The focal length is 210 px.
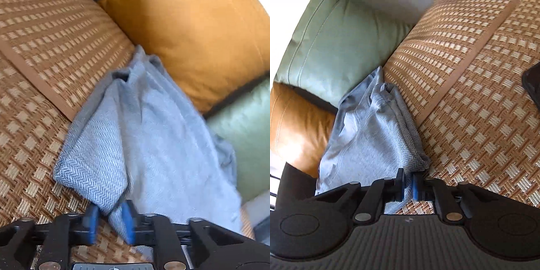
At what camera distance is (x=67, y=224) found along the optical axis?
0.275ft

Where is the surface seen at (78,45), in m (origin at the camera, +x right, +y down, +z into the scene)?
(-0.078, -0.131, 0.279)

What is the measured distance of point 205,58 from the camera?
0.492 m

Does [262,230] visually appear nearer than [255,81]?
No

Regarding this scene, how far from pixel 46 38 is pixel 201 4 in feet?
1.292

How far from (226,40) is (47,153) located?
19.71 inches

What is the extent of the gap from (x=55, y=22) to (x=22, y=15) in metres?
0.058

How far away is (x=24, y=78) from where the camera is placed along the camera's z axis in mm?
168

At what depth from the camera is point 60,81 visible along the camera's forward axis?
8.20 inches

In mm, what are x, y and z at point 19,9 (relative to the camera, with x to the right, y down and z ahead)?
(-139, -164, 204)

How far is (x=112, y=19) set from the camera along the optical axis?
1.623 ft

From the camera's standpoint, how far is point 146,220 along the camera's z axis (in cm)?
9.8

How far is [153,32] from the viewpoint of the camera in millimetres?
489

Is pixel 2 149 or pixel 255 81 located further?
pixel 255 81

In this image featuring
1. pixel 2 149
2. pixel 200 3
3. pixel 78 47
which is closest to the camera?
pixel 2 149

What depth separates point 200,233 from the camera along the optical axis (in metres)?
0.078

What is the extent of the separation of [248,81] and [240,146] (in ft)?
0.652

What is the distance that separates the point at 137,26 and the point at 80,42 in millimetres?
264

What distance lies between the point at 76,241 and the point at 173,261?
45 millimetres

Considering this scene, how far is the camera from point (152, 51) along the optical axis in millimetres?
514

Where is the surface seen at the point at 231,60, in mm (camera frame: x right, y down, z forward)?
(251, -196, 487)

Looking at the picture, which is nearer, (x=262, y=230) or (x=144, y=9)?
(x=144, y=9)

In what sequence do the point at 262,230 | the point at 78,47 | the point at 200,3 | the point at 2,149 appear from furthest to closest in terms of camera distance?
the point at 262,230 → the point at 200,3 → the point at 78,47 → the point at 2,149
